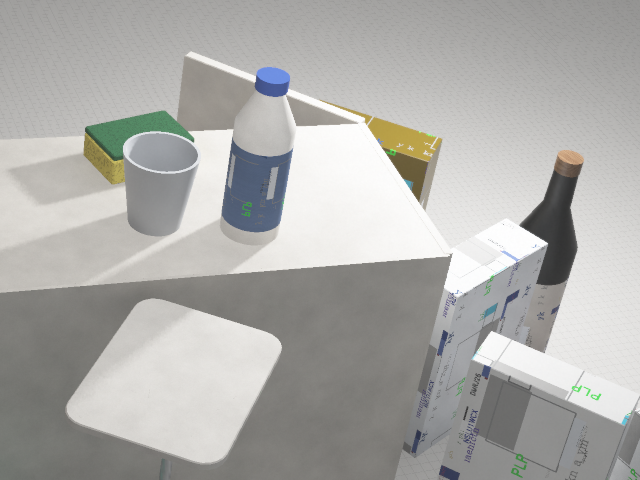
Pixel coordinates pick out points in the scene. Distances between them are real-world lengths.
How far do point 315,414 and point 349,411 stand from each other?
0.037m

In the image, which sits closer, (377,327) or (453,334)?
(377,327)

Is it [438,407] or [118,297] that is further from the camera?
[438,407]

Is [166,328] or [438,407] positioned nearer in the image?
[166,328]

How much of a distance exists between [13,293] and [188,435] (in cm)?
21.3

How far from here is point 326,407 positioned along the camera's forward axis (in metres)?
1.450

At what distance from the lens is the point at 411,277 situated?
138.3 cm

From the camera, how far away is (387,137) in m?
1.755

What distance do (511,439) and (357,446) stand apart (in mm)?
170

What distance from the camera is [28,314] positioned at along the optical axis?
1.254 m

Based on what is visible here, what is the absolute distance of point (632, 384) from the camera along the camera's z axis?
1786mm

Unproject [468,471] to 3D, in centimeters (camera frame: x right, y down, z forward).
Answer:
(15.0, 23.5, 146.5)

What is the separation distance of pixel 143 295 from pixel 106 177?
0.162 m

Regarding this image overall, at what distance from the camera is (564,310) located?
1.892 metres

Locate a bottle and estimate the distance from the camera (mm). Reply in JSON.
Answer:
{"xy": [259, 162], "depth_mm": 1294}

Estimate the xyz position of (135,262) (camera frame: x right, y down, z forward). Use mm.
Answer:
(-165, 20, 1296)

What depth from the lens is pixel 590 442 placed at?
1379 mm

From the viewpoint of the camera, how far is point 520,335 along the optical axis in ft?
5.607
